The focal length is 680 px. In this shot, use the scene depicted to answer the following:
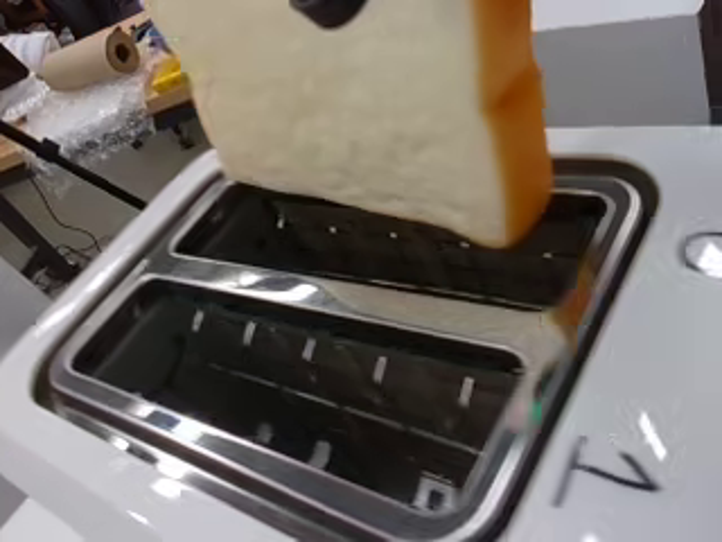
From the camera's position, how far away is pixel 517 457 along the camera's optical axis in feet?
0.41

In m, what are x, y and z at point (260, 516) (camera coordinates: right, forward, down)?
(-0.021, 0.142, 0.050)

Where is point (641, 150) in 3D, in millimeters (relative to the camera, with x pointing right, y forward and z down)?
(69, 172, -30)

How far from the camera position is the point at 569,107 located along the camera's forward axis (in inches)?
56.79

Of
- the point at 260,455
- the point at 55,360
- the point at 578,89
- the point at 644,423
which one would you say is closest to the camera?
the point at 644,423

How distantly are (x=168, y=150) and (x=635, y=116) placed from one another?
1.42m

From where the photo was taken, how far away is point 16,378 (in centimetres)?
20.8

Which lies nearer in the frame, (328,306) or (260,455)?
(260,455)

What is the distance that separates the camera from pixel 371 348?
0.575 feet

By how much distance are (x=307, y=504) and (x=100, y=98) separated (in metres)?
1.18

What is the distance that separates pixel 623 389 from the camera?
0.13 meters

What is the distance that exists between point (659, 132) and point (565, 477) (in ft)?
0.32

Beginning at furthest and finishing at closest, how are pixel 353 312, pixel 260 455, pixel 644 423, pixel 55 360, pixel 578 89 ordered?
1. pixel 578 89
2. pixel 55 360
3. pixel 353 312
4. pixel 260 455
5. pixel 644 423

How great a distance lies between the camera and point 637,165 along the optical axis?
16.9 centimetres

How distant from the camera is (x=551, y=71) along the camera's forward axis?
4.588ft

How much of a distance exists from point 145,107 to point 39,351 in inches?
38.97

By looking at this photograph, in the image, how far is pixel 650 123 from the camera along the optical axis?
135.9 centimetres

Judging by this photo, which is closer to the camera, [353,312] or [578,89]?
[353,312]

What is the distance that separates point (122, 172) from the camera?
85.96 inches

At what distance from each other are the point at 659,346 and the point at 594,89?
4.469 ft

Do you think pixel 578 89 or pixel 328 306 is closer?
pixel 328 306

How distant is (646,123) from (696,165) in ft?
4.34

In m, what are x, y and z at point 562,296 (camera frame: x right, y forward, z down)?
(0.043, 0.150, 0.006)
